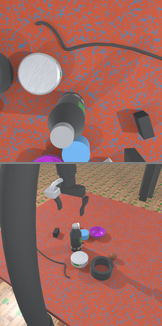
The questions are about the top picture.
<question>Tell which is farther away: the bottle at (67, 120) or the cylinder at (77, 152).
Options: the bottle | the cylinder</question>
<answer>the cylinder</answer>
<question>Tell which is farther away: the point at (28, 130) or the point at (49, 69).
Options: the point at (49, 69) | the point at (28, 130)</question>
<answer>the point at (28, 130)</answer>
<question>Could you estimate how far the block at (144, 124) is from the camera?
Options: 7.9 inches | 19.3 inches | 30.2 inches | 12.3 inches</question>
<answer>12.3 inches</answer>
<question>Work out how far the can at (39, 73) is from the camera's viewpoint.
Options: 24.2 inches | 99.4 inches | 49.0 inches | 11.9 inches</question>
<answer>11.9 inches</answer>
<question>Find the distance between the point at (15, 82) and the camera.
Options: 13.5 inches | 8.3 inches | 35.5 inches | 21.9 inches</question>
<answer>13.5 inches</answer>
